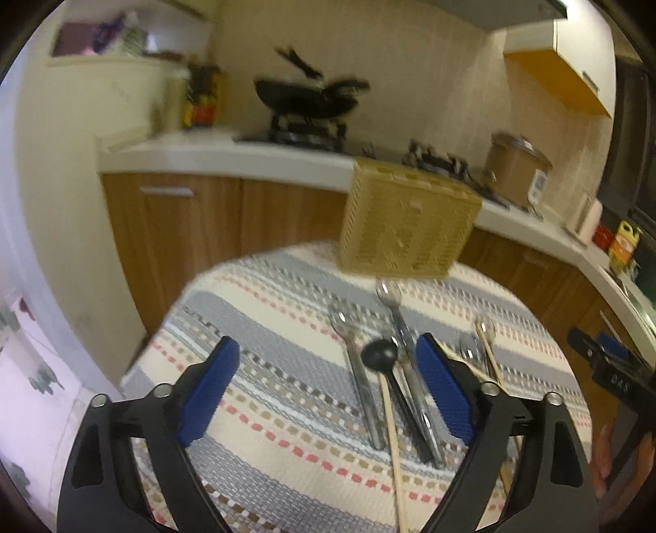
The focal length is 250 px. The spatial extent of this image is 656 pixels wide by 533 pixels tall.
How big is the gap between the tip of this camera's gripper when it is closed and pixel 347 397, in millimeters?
112

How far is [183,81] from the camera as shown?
45.2 centimetres

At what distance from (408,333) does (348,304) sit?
0.267ft

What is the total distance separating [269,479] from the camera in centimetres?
13.7

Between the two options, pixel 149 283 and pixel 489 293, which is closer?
pixel 489 293

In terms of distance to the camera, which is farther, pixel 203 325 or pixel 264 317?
pixel 264 317

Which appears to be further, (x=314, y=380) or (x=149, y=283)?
(x=149, y=283)

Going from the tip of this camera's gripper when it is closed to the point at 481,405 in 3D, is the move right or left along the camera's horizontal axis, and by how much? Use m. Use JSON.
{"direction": "right", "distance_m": 0.050}

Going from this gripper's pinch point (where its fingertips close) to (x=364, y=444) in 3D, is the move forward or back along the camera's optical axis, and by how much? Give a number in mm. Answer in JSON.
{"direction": "forward", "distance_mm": 41}

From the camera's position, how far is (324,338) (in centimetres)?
25.8

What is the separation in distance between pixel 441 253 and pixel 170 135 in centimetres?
69.9

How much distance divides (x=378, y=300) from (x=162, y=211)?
1.635ft

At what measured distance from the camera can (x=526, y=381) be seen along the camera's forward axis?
0.23m

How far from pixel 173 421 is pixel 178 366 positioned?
0.18 metres

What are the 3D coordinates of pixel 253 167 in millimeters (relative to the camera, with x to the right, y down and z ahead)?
(-135, -190, 420)

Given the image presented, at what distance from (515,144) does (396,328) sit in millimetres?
833

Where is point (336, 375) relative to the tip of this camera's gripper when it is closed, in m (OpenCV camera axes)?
(0.009, 0.064, 0.094)

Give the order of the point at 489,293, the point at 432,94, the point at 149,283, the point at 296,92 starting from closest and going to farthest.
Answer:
the point at 489,293, the point at 296,92, the point at 149,283, the point at 432,94

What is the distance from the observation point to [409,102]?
2.672 feet

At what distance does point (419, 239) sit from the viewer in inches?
12.75

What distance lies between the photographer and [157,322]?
698 mm

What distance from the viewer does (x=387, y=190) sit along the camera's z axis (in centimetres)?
27.7

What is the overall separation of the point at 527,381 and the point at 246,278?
1.302ft

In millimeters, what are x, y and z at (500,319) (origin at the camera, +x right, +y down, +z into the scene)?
(272, 76, 324)

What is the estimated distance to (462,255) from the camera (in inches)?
21.93

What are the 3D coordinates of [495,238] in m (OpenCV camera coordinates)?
(0.419, -0.081, 0.525)

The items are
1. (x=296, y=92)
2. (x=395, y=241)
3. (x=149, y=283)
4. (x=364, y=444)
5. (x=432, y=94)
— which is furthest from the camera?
(x=432, y=94)
